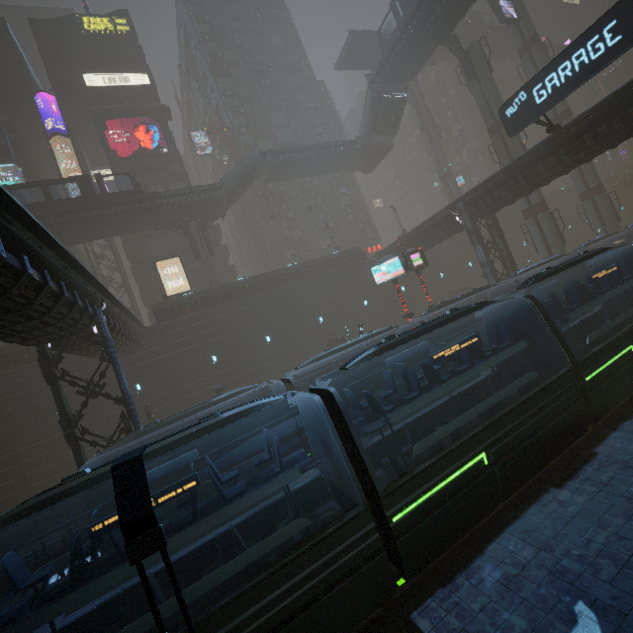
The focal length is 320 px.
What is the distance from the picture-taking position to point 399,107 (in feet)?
122

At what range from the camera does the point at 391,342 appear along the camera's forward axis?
372 inches

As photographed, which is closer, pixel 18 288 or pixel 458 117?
pixel 18 288

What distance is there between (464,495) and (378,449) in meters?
2.81

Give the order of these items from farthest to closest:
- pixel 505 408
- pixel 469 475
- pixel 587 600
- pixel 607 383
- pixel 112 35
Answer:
pixel 112 35 → pixel 607 383 → pixel 505 408 → pixel 469 475 → pixel 587 600

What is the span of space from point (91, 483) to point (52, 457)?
2504 centimetres

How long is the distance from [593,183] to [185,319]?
45.2 m

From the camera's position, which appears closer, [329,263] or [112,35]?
[329,263]

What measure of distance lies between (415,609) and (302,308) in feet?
92.2

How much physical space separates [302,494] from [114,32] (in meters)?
61.0

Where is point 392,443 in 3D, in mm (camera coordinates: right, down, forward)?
(2516, 4226, 10523)

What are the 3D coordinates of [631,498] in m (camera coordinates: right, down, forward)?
(7.36, 4.26, 7.39)

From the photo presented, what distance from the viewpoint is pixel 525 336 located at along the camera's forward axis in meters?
11.3

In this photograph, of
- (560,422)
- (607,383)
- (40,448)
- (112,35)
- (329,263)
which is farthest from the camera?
(112,35)

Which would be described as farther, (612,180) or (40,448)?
(612,180)

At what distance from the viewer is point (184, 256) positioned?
40750 mm

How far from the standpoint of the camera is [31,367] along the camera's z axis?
24859 mm

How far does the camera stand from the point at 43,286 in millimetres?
9914

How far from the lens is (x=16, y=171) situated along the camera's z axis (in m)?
34.6

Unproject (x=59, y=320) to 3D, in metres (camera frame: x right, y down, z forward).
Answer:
(-9.86, 0.17, 12.16)

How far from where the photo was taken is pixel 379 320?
3669cm

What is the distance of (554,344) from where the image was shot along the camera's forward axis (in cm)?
1052

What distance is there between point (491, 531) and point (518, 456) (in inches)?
88.8
